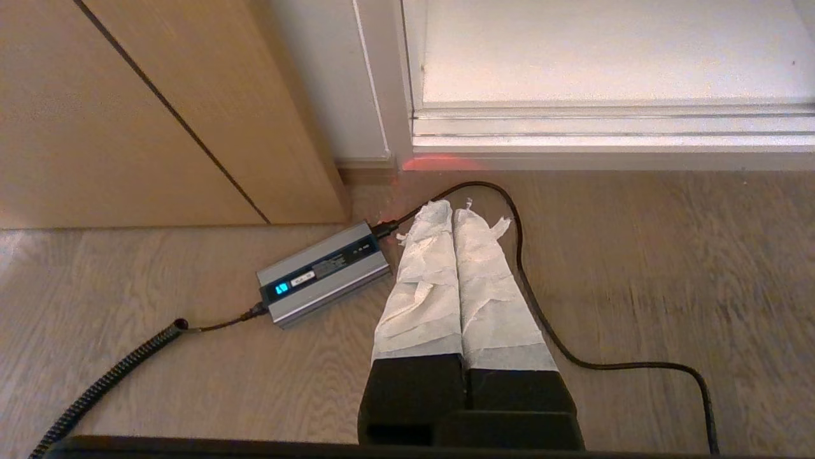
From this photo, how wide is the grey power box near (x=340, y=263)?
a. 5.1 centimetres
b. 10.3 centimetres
b
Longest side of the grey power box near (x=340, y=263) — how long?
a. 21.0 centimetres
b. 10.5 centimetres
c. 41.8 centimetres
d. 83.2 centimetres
a
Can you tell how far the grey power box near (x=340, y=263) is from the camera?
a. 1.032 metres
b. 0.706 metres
b
